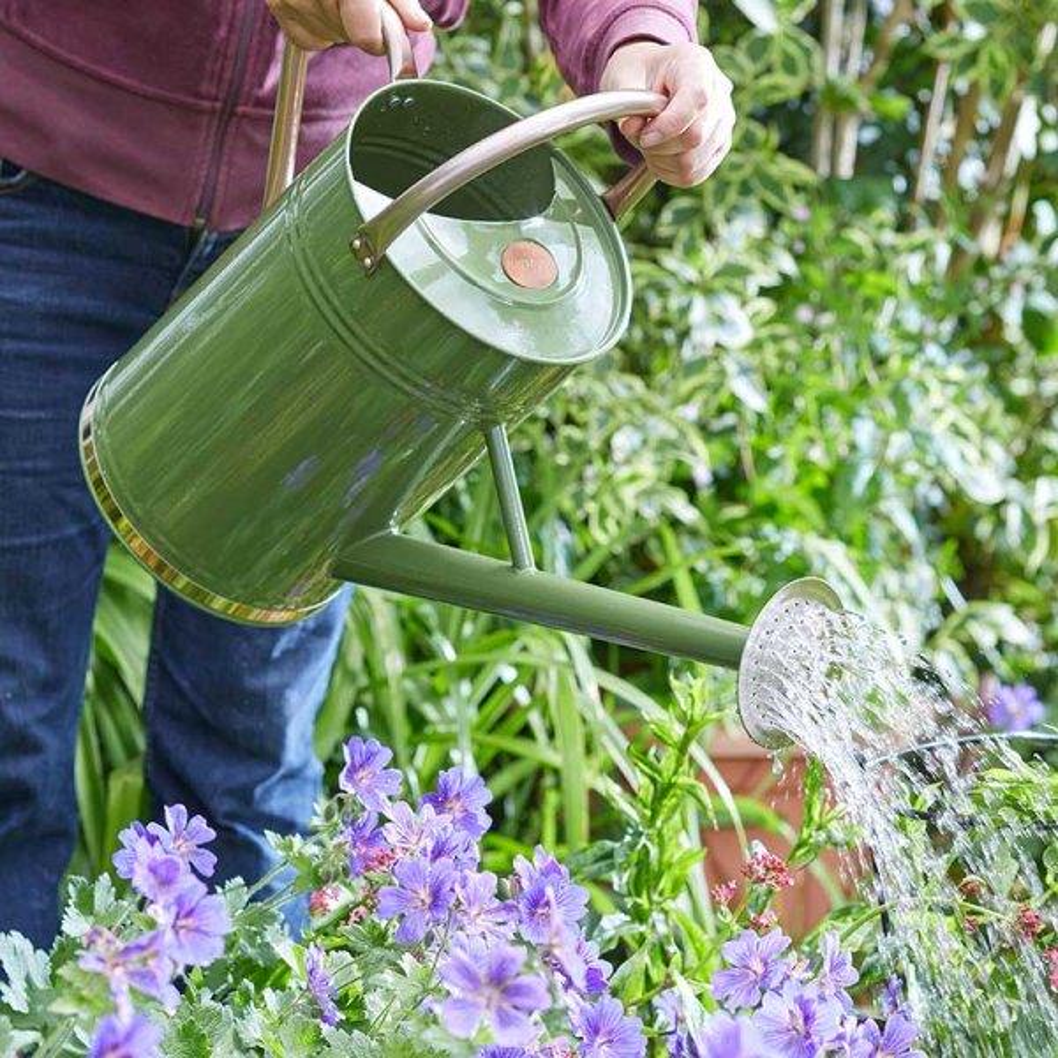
- Compute the real length of the rim of watering can at (565, 170).
(A) 0.9 m (B) 0.2 m (C) 0.5 m
- B
- How much distance separates the camera from the green watering can at (388, 372)?
(A) 0.8 m (B) 1.1 m (C) 1.5 m (D) 2.1 m
- C
- Which one's nearer, the rim of watering can at (565, 170) or the terracotta pot?
(A) the terracotta pot (B) the rim of watering can
- B
- Depth estimate for the watering can top handle at (499, 154), please.
(A) 1.4 m (B) 0.2 m (C) 0.7 m (D) 0.3 m
- A
